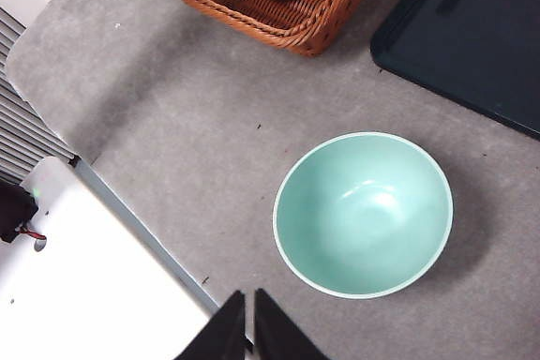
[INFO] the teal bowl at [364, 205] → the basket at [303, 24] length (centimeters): 15.9
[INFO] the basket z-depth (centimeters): 35.3
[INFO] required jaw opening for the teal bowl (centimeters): 11.9
